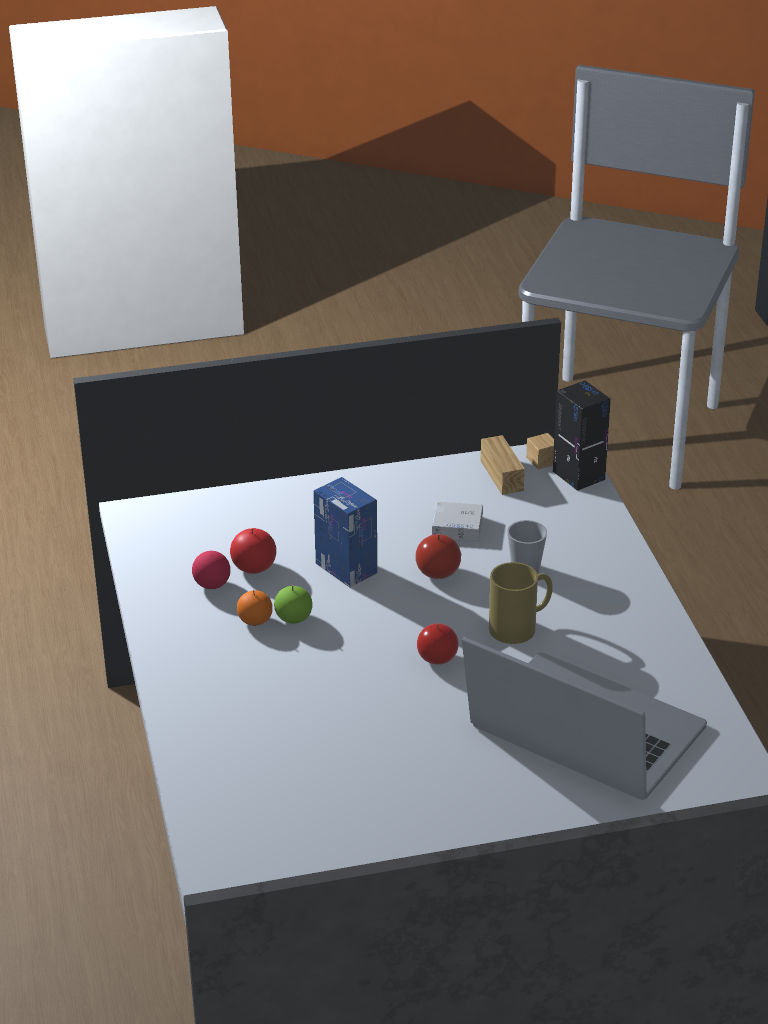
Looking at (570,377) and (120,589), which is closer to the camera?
(120,589)

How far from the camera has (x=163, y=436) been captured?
3957 mm

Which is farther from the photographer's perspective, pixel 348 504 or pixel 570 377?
pixel 570 377

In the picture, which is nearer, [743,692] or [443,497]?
[443,497]

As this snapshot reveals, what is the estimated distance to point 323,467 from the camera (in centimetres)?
408.5

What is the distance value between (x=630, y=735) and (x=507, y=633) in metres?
0.44

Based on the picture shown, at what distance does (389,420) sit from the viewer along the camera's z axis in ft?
13.31

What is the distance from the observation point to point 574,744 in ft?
10.20

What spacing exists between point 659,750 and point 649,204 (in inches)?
123.55

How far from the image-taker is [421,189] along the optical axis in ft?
20.21

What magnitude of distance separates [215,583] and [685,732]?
33.37 inches

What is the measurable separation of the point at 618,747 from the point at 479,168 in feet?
11.17

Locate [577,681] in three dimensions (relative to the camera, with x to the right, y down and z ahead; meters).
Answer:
(0.313, 0.274, 3.312)

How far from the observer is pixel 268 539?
354.6cm

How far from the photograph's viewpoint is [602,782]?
3.13 meters

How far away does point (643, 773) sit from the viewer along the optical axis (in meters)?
3.05

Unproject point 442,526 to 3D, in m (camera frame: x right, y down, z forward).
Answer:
(0.104, 0.026, 3.638)
